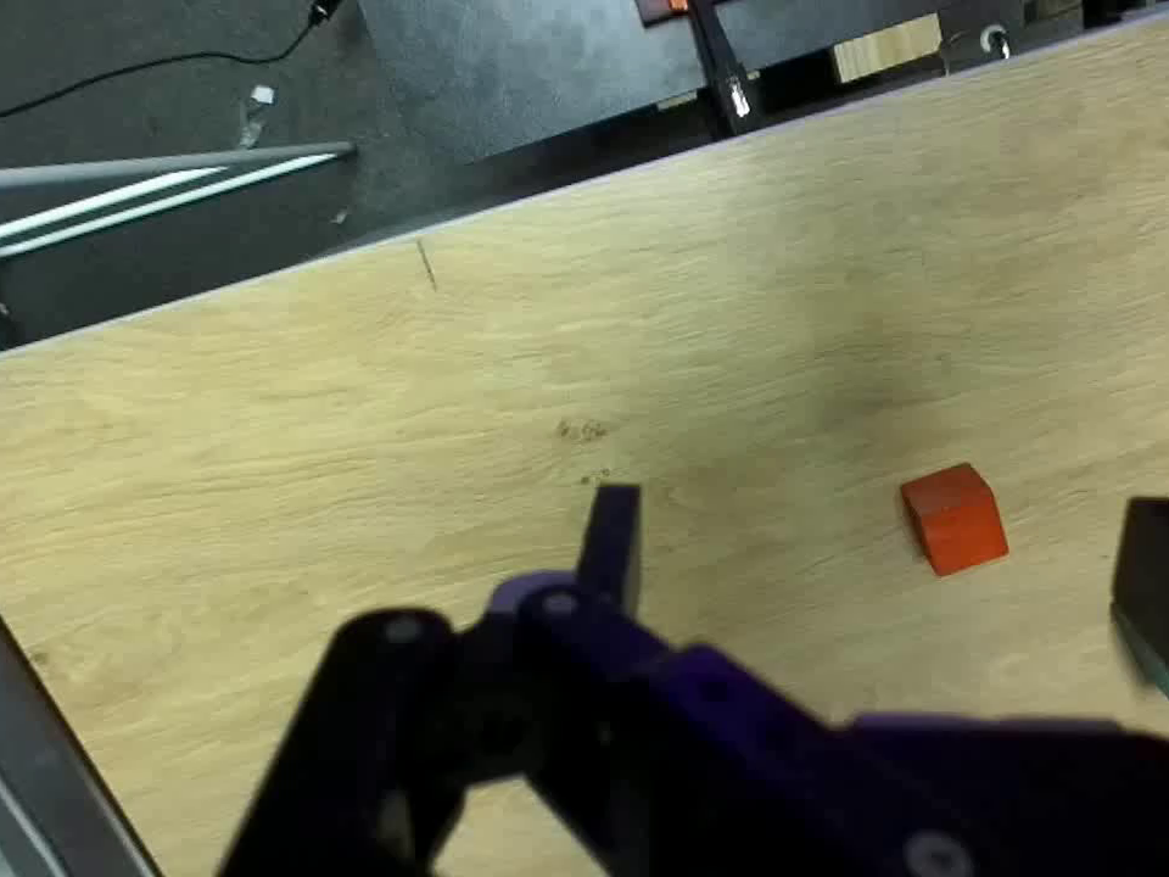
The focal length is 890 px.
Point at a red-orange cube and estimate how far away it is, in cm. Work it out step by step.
Pixel: (950, 501)
Edge pixels: (940, 472), (972, 565)
Size in pixels = sqrt((972 - 940)^2 + (565 - 472)^2) = 98 px
Actual size: about 5.1 cm
Distance = focal length * actual size / size in pixels = 890 * 5.1 / 98 = 46.3 cm
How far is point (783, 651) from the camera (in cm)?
50.9
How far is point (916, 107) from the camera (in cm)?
41.7
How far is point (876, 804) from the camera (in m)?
0.074
